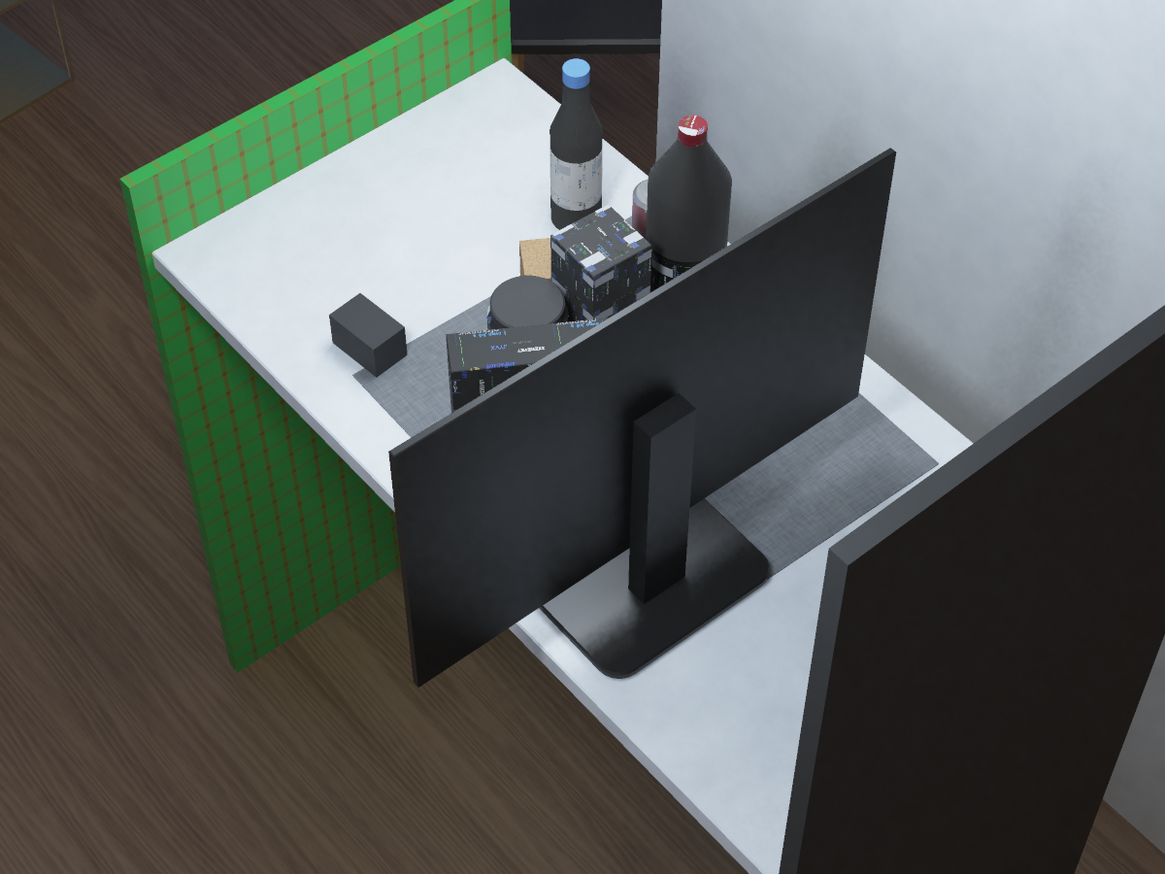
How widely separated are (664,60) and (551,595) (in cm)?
111.3

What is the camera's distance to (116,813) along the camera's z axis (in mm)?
3081

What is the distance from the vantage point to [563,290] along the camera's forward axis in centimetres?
232.0

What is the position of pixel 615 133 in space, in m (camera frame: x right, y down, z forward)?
(0.059, -0.549, 3.951)

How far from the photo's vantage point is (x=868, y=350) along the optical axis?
297.6 centimetres

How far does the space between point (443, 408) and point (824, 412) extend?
0.422 metres

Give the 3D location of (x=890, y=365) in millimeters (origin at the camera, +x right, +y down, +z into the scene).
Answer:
(417, -97, 2952)

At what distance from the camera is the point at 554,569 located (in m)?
2.101

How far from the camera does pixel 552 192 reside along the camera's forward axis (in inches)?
99.43

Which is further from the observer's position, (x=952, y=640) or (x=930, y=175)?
(x=930, y=175)

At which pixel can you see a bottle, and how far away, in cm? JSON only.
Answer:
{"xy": [575, 150], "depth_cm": 245.0}

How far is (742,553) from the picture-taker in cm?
225.5

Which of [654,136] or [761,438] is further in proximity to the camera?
[654,136]

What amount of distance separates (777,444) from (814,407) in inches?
2.12

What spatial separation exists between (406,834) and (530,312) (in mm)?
1058

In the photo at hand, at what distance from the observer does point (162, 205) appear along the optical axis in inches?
98.42

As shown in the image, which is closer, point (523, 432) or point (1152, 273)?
point (523, 432)

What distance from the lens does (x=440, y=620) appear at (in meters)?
2.017

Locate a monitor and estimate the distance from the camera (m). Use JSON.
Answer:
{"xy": [639, 447], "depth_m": 2.034}
